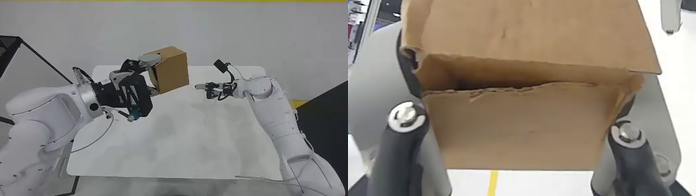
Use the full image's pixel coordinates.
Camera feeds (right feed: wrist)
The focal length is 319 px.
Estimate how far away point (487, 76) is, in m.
0.099
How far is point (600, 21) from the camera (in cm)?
10.9
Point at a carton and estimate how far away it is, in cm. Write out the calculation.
Pixel: (529, 31)
Endpoints: (400, 47), (655, 51)
Size in the image = sqrt((655 - 400)^2 + (51 - 47)^2) = 255 px
True size ≈ 8.0 cm
Depth = focal length * true size / size in the image = 319 * 8.0 / 255 = 10.0 cm
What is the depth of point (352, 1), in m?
3.668
